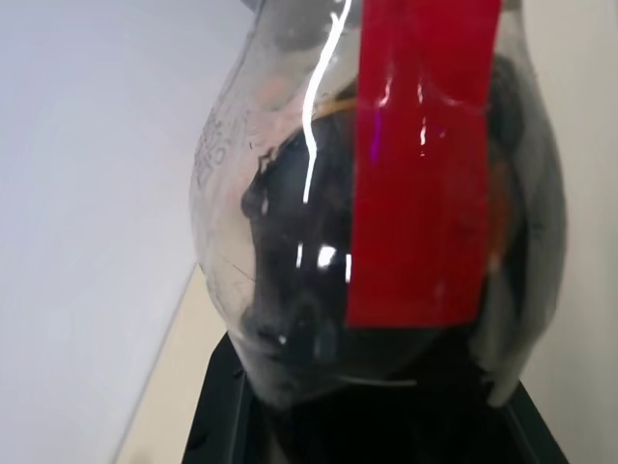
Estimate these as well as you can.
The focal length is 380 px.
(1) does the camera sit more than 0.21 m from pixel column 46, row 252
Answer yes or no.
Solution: yes
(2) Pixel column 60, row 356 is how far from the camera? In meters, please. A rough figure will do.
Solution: 0.53 m
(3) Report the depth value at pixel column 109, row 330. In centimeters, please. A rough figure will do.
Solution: 58 cm
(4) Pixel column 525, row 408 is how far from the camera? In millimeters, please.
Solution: 76 mm
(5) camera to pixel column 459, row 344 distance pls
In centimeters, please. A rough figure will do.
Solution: 7 cm
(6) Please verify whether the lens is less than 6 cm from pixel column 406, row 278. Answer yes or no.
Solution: no
